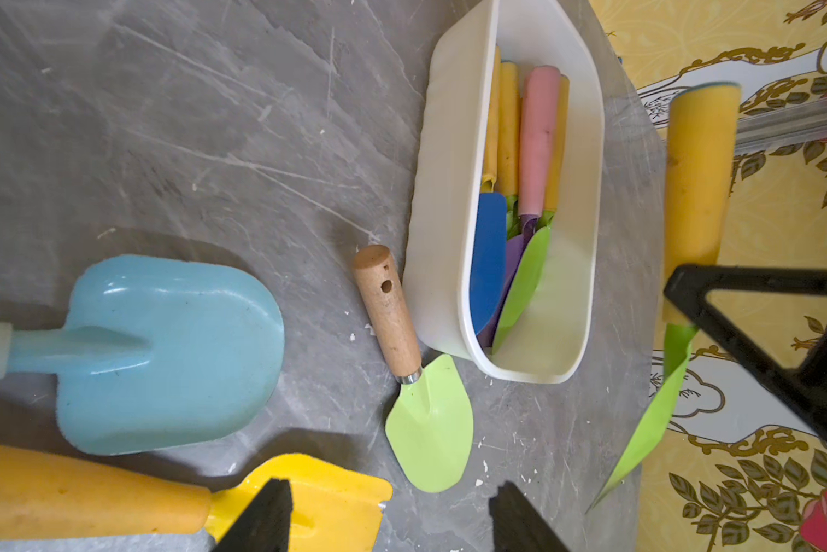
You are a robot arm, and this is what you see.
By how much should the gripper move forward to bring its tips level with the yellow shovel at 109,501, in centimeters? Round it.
Around 2 centimeters to go.
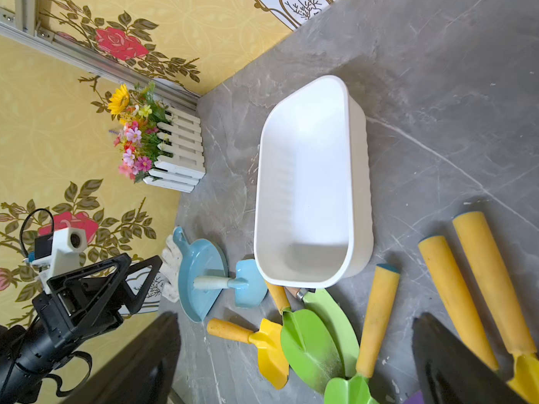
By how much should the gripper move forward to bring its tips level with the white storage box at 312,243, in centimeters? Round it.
Around 23 centimeters to go.
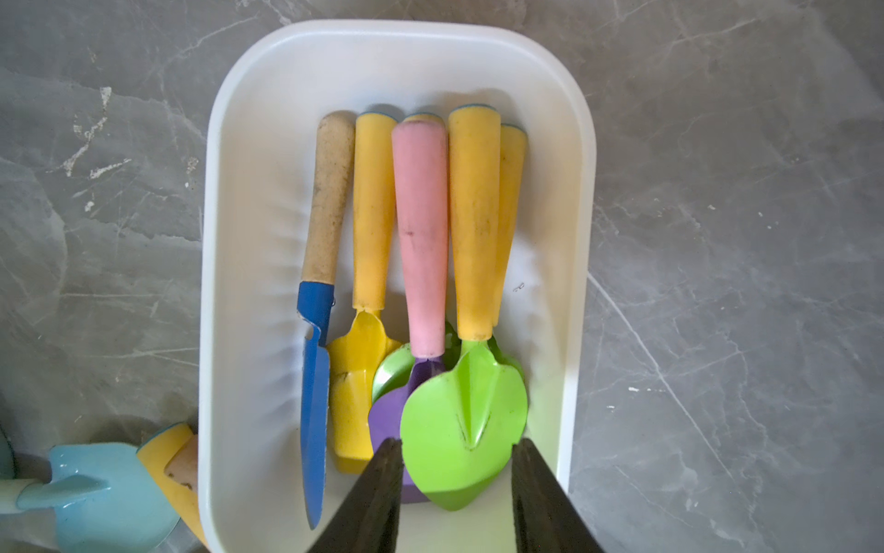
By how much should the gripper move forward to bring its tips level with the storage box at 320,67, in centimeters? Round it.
Around 11 centimeters to go.
